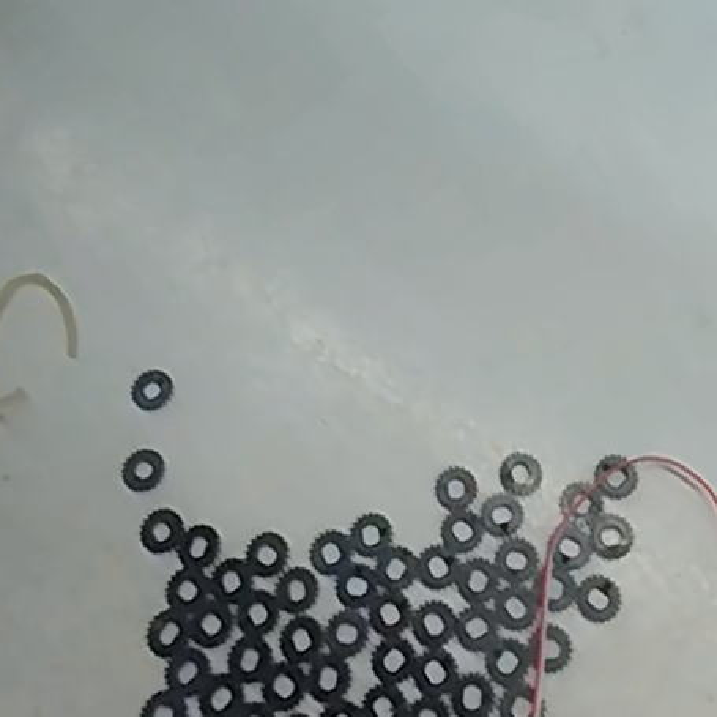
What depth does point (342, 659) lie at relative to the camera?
0.748 feet

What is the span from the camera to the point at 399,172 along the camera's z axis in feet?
0.904

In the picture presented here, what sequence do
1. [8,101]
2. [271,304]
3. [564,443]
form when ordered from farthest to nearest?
[8,101]
[271,304]
[564,443]

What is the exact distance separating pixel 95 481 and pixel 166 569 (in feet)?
0.097

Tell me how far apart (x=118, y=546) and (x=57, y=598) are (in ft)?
0.059

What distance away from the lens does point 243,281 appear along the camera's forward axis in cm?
26.7

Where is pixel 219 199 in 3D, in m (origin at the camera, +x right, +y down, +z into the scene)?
(-0.042, -0.049, 0.281)

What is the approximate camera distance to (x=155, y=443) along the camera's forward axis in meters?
0.249

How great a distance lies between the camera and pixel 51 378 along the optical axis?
0.847 feet

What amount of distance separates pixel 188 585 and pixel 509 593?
78 millimetres

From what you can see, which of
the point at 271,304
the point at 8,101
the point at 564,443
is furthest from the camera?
the point at 8,101

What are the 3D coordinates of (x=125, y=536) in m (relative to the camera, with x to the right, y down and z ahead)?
(-0.057, 0.043, 0.244)

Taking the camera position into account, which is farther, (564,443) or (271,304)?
(271,304)

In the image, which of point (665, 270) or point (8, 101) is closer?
point (665, 270)

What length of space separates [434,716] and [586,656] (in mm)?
38

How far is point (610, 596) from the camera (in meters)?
0.221

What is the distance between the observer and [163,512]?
244 mm

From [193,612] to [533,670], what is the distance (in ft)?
0.272

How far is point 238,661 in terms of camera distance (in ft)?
0.760

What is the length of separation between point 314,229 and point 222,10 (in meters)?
0.080

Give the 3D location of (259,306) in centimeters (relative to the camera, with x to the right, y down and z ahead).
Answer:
(-2.7, -1.5, 26.3)

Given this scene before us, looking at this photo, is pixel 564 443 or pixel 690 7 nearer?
pixel 564 443

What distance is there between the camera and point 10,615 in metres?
0.243
